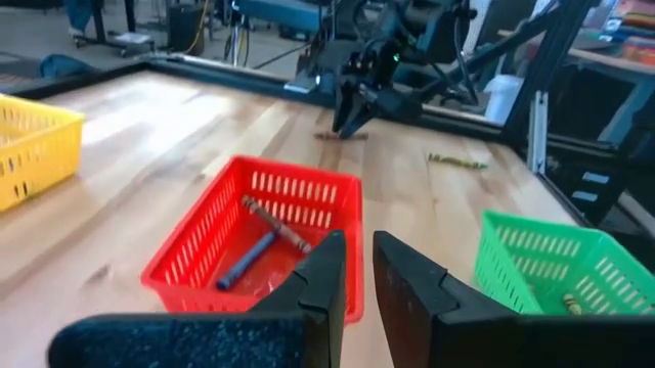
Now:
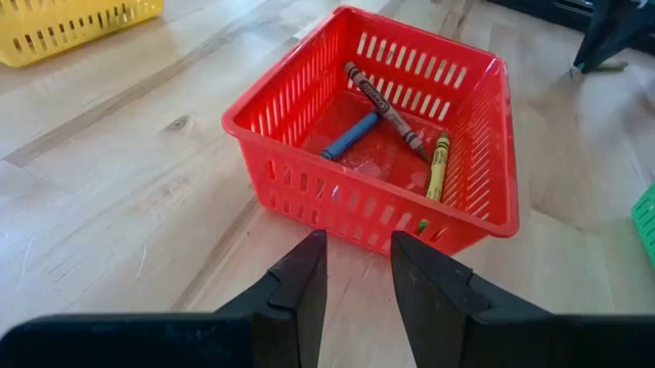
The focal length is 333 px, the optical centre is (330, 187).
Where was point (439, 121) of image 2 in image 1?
[326, 227]
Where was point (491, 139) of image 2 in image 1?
[352, 245]
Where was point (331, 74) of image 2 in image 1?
[232, 208]
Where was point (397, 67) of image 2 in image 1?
[285, 193]
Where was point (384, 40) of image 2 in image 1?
[271, 175]
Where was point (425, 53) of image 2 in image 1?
[303, 181]
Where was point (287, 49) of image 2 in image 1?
[195, 191]
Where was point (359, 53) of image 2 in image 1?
[254, 187]
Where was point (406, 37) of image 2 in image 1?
[288, 170]
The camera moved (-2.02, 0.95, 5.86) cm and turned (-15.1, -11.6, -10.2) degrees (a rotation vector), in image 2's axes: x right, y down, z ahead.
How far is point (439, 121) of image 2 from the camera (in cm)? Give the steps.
In image 1: (326, 227)
Lens distortion: small
With the camera's turn undone = (326, 227) rotated by (15.1, 11.6, 10.2) degrees = (395, 144)
Parallax in x = 395 - 439 = -44 px
Pixels from centre = 395 - 330 = 65 px
Depth = (focal length * move right - pixels from centre * move ahead) / parallax = (333 * (-2.02) - 65 * 5.86) / (-44) = (-672.66 - 380.9) / (-44) = -1053.56 / (-44) = 23.9 cm
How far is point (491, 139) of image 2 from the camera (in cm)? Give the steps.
In image 1: (352, 245)
Lens distortion: small
With the camera's turn undone = (352, 245) rotated by (15.1, 11.6, 10.2) degrees = (418, 166)
Parallax in x = 418 - 491 = -73 px
Pixels from centre = 418 - 330 = 88 px
Depth = (focal length * move right - pixels from centre * move ahead) / parallax = (333 * (-2.02) - 88 * 5.86) / (-73) = (-672.66 - 515.68) / (-73) = -1188.34 / (-73) = 16.3 cm
